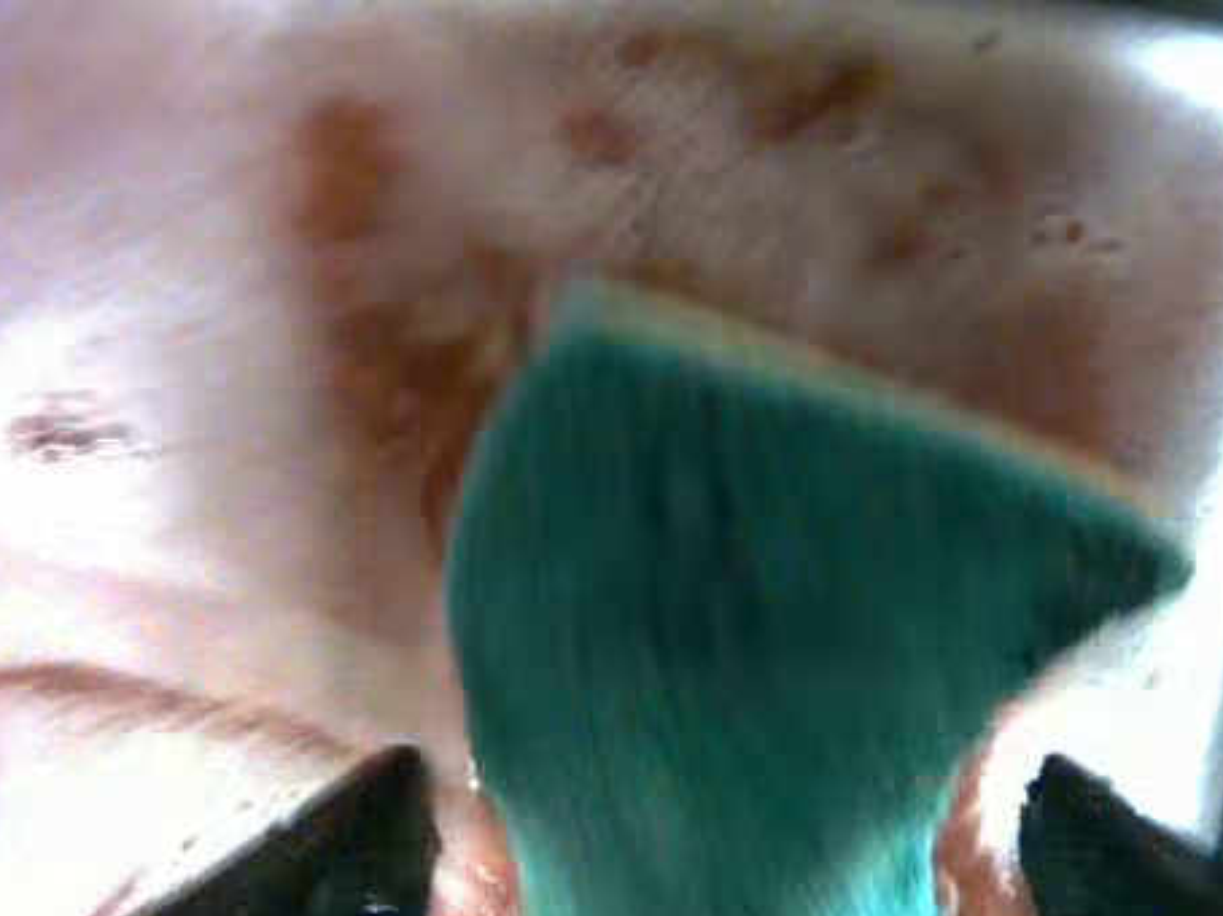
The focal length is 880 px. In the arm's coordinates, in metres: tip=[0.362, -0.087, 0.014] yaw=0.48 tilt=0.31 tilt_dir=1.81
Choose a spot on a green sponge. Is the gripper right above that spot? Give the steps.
Green sponge: at (777, 620)
Where the gripper would land: (711, 749)
Gap right in the image: about 0.008 m
Gap up in the image: about 0.016 m
Image right, in the arm's axes = (cos(yaw), sin(yaw)) = (cos(0.48), sin(0.48)) = (0.887, 0.462)
Image up, in the arm's axes = (-sin(yaw), cos(yaw)) = (-0.462, 0.887)
Move = gap right * image right + gap up * image up = 0.008 * (0.887, 0.462) + 0.016 * (-0.462, 0.887) = (0.000, 0.018) m
New position = tip + move = (0.362, -0.087) + (0.000, 0.018) = (0.362, -0.069) m
Length of the move = sqrt(0.000^2 + 0.018^2) = 0.018 m
Lined up (within 0.02 m)? 0.018 < 0.02, so yes
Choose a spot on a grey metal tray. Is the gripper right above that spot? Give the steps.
Grey metal tray: at (1154, 189)
Where the gripper would land: (711, 749)
Gap right in the image: about 0.051 m
Gap up in the image: about 0.067 m
Image right, in the arm's axes = (cos(yaw), sin(yaw)) = (cos(0.48), sin(0.48)) = (0.887, 0.462)
Image up, in the arm's axes = (-sin(yaw), cos(yaw)) = (-0.462, 0.887)
Move = gap right * image right + gap up * image up = 0.051 * (0.887, 0.462) + 0.067 * (-0.462, 0.887) = (0.014, 0.083) m
New position = tip + move = (0.362, -0.087) + (0.014, 0.083) = (0.376, -0.004) m
Length of the move = sqrt(0.014^2 + 0.083^2) = 0.084 m
Lined up (within 0.02 m)? 0.084 >= 0.02, so no
